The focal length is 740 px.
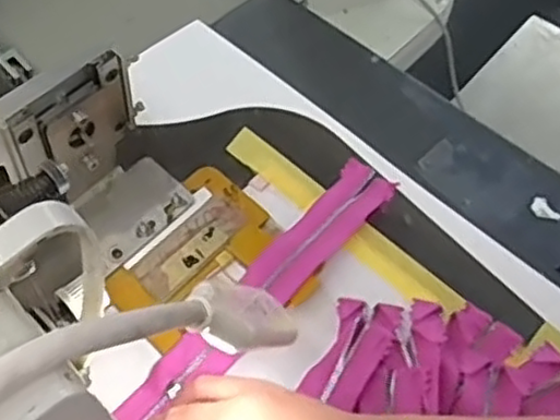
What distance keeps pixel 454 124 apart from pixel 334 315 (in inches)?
7.10

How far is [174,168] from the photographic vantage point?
20.47 inches

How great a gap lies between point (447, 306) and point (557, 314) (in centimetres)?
6.8

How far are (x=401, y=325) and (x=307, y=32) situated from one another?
0.255 metres

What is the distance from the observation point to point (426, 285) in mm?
487

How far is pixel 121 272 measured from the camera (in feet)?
1.530

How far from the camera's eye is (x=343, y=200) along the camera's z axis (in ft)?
1.651

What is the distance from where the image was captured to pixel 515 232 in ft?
1.698

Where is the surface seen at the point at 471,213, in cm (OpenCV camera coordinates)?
(12.8, 0.0, 52.0)

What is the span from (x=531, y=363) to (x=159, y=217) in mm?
240

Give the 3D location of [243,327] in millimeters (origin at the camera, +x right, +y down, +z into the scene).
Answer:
(-14, 41, 275)

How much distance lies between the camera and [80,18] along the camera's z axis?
0.616 metres

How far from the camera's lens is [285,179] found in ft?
1.676

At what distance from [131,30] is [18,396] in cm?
49.0

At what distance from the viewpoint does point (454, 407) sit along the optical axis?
0.439m

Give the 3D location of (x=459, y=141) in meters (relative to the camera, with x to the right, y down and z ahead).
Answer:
(0.129, -0.052, 0.548)

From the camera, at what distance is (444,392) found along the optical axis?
44.1cm
